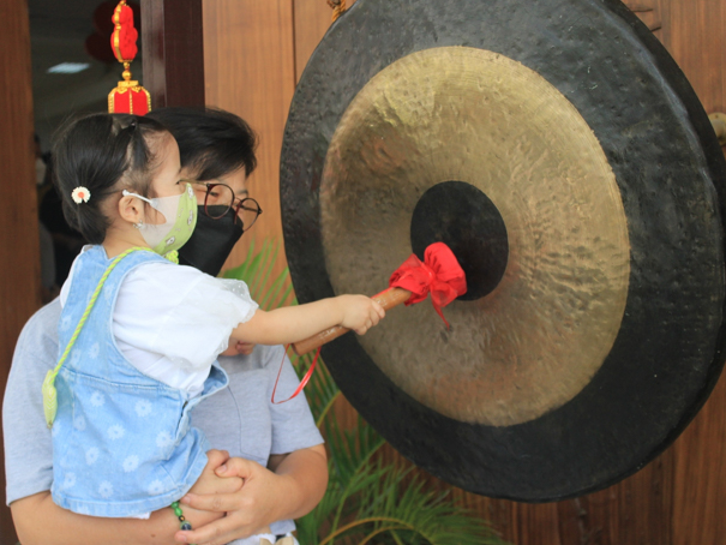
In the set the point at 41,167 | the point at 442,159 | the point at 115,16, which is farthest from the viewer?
the point at 41,167

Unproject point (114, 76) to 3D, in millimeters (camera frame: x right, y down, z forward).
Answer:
(-1541, -1217, 4523)

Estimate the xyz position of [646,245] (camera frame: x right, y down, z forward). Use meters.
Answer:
(0.27, -0.03, 0.72)

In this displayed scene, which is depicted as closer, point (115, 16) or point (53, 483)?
point (53, 483)

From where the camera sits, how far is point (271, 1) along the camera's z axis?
1.63 meters

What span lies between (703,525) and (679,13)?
2.59ft

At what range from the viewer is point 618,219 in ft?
2.40

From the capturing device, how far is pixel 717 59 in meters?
1.10

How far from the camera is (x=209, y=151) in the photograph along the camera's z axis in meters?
1.00

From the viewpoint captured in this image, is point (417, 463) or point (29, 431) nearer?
point (29, 431)

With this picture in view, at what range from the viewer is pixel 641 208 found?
714mm

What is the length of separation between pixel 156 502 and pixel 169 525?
33 mm

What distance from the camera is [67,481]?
2.60 feet

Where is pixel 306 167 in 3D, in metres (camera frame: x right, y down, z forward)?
(-0.08, -0.15, 1.07)

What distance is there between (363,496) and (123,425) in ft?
2.56

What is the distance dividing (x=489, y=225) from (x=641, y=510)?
0.67m

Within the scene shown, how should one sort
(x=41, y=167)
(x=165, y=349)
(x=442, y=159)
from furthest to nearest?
(x=41, y=167) > (x=442, y=159) > (x=165, y=349)

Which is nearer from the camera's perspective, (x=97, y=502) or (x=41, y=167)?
(x=97, y=502)

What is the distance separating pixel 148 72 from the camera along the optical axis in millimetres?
1539

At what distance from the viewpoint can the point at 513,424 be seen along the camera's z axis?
2.87 feet

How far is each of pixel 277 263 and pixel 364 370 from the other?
0.64 metres

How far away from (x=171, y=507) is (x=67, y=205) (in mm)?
369

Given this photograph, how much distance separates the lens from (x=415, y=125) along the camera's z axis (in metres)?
0.91
